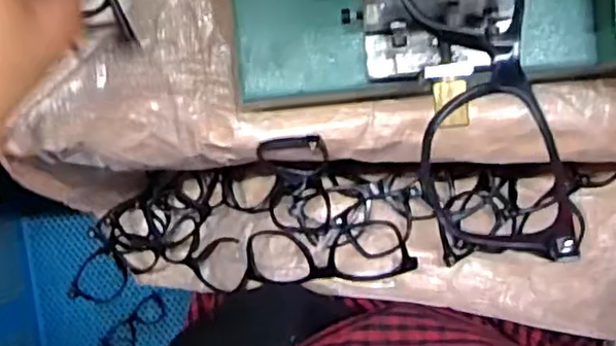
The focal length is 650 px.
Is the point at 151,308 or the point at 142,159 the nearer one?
the point at 142,159

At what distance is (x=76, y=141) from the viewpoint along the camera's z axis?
1.416 feet

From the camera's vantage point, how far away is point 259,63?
384mm

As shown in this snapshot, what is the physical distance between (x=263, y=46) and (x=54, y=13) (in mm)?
122

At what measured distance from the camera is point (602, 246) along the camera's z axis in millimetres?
511

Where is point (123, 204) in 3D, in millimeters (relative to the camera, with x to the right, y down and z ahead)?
(-178, 31, 625)

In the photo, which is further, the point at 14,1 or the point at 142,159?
the point at 142,159

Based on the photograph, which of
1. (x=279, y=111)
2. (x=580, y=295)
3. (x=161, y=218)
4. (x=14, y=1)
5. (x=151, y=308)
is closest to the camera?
(x=14, y=1)

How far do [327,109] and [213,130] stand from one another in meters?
0.076

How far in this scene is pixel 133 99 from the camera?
0.419 meters

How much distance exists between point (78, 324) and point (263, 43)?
3.073 feet

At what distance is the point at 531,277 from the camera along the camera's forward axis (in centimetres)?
49.9

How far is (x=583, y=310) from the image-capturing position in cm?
49.3

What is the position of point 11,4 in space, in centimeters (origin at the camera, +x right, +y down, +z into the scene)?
(-12.8, -7.3, 28.6)

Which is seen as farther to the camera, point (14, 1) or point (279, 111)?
point (279, 111)

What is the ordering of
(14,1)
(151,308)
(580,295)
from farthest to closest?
1. (151,308)
2. (580,295)
3. (14,1)

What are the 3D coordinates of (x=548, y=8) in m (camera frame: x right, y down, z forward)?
(0.139, -0.094, 0.377)

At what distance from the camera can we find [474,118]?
41.4cm

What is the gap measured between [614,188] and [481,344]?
231 mm

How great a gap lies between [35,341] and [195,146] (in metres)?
0.876

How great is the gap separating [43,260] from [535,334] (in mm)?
931

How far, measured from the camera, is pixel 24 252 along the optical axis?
3.728ft

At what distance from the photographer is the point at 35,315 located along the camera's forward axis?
1.143m
